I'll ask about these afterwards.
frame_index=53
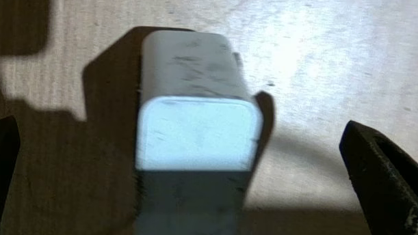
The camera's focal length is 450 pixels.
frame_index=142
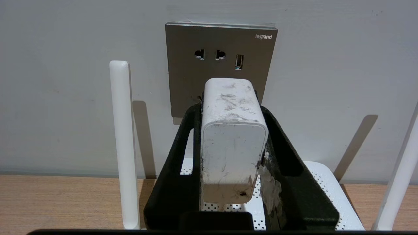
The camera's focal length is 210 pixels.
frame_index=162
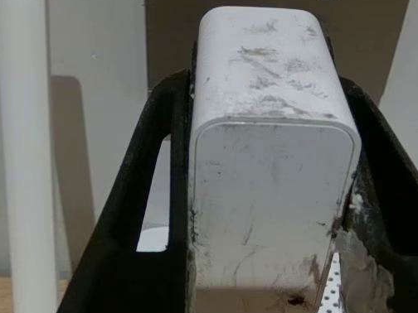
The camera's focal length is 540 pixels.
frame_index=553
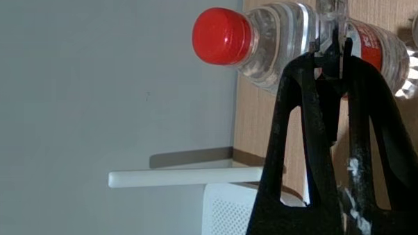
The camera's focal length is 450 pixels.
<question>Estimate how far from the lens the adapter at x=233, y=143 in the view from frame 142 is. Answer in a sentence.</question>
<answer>In camera coordinates, the adapter at x=233, y=143 in the view from frame 142 has a depth of 99 millimeters.</answer>
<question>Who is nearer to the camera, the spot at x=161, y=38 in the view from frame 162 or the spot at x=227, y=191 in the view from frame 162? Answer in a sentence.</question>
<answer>Depth-wise, of the spot at x=161, y=38 in the view from frame 162 and the spot at x=227, y=191 in the view from frame 162, the nearer is the spot at x=227, y=191 in the view from frame 162.</answer>
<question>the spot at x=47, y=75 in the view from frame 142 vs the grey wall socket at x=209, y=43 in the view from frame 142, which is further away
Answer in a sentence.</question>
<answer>Of the spot at x=47, y=75 in the view from frame 142 and the grey wall socket at x=209, y=43 in the view from frame 142, the more remote from the camera is the spot at x=47, y=75 in the view from frame 142.</answer>
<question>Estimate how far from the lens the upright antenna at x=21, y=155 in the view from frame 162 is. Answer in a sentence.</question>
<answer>The upright antenna at x=21, y=155 in the view from frame 162 has a depth from the camera of 155 millimeters.</answer>
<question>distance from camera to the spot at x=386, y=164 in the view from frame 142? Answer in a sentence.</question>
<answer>The range from the camera to the spot at x=386, y=164 in the view from frame 142 is 266 millimeters.</answer>
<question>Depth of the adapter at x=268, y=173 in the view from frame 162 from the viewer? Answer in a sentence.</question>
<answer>Measured from the camera, the adapter at x=268, y=173 in the view from frame 162 is 100 millimeters away.</answer>
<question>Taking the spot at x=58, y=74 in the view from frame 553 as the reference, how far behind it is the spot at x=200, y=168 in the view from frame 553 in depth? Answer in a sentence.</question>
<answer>The additional distance from the camera to the spot at x=200, y=168 in the view from frame 553, beyond the spot at x=58, y=74 in the view from frame 553, is 112 millimeters.</answer>
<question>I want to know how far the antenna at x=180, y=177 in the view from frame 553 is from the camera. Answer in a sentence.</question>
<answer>Seen from the camera, the antenna at x=180, y=177 in the view from frame 553 lies at a depth of 467 millimeters.</answer>
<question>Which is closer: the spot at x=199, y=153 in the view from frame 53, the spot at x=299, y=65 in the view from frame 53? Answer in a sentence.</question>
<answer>The spot at x=199, y=153 in the view from frame 53 and the spot at x=299, y=65 in the view from frame 53 differ in depth, and the closer of them is the spot at x=199, y=153 in the view from frame 53.</answer>
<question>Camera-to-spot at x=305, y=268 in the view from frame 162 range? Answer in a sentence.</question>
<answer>The camera sees the spot at x=305, y=268 in the view from frame 162 at a depth of 114 millimeters.</answer>
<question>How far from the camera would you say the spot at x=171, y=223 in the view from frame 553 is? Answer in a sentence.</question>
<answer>The estimated depth of the spot at x=171, y=223 in the view from frame 553 from the camera is 502 millimeters.</answer>
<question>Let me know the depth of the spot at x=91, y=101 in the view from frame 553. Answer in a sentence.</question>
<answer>Along the camera's viewing axis, the spot at x=91, y=101 in the view from frame 553 is 433 millimeters out.</answer>
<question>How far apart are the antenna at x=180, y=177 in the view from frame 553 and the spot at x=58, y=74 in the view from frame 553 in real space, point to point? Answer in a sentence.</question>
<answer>The distance of the antenna at x=180, y=177 in the view from frame 553 from the spot at x=58, y=74 in the view from frame 553 is about 150 millimeters.</answer>
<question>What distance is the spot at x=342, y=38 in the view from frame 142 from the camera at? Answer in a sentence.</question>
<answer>The estimated depth of the spot at x=342, y=38 in the view from frame 142 from the camera is 172 millimeters.</answer>
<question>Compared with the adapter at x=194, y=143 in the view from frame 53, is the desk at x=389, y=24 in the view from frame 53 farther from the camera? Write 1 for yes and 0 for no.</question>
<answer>1</answer>
